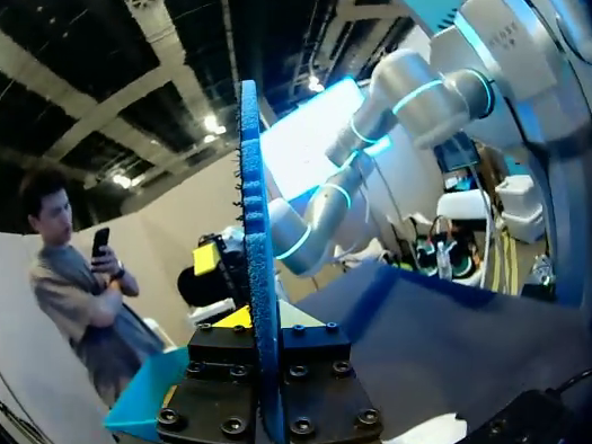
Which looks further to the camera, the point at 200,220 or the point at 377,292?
the point at 200,220

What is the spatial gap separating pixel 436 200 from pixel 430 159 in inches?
17.78

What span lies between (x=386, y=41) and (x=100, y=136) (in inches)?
265.67

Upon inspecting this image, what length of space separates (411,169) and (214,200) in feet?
6.855

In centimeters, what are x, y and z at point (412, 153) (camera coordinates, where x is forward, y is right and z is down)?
(227.9, 126.5, -70.8)

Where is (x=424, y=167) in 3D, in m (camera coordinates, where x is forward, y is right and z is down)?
(2.294, 1.420, -0.571)

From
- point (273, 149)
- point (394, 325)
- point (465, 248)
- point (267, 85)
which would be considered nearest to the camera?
point (394, 325)

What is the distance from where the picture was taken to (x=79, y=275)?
53.7cm

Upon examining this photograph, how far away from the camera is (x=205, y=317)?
1668 mm

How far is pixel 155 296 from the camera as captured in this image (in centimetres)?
213.6

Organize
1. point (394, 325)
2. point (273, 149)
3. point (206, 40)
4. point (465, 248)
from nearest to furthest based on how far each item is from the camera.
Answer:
point (394, 325), point (465, 248), point (273, 149), point (206, 40)

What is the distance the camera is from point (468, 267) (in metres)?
0.978

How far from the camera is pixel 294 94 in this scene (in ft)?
18.231

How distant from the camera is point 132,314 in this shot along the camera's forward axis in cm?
68.7

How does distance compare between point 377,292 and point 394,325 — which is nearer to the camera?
point 394,325

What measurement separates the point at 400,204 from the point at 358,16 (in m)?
4.424

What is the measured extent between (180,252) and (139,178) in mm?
4292

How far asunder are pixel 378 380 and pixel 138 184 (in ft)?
22.489

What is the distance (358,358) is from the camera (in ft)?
1.609

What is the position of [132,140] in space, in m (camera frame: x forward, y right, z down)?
(3.942, -3.406, -1.711)

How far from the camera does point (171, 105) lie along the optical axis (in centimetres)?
389.8

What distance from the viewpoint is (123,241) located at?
204.2cm

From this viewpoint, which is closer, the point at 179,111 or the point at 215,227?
the point at 215,227
